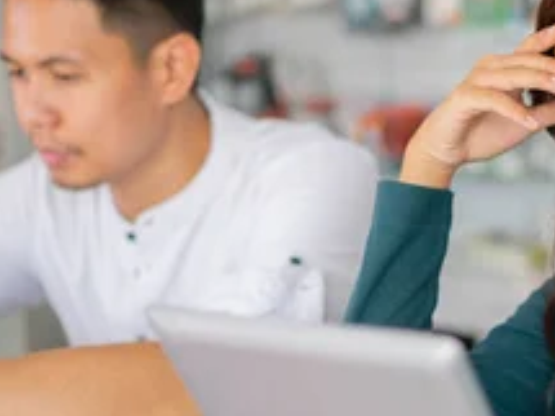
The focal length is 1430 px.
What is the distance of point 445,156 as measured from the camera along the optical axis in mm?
1457

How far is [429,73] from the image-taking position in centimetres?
372

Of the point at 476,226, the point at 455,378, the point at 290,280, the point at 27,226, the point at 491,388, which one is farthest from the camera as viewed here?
the point at 476,226

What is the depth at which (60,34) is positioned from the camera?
2058mm

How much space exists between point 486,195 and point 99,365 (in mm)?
2109

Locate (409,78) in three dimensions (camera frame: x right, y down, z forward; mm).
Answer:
(346, -340, 3762)

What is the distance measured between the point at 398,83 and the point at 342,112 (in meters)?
0.18

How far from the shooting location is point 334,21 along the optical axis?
386 cm

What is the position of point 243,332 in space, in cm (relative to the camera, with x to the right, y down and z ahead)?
(-2, 7, 87)

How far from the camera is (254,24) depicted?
403cm

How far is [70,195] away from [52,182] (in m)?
0.05

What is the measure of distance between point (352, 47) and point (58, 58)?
1.87 metres

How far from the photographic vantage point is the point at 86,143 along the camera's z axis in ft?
6.83

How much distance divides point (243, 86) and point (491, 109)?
8.71 ft

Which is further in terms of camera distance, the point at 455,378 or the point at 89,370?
the point at 89,370

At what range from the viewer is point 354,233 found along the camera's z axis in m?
2.01

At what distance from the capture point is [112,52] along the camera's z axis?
2085 mm

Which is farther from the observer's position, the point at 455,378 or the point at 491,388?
the point at 491,388

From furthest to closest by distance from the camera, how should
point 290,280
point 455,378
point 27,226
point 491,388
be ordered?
point 27,226
point 290,280
point 491,388
point 455,378

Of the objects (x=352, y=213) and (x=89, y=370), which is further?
(x=352, y=213)

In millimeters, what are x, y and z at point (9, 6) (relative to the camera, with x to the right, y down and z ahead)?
(-375, -283, 2094)

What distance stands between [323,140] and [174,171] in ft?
0.78

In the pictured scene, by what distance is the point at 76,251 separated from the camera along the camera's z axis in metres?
2.29
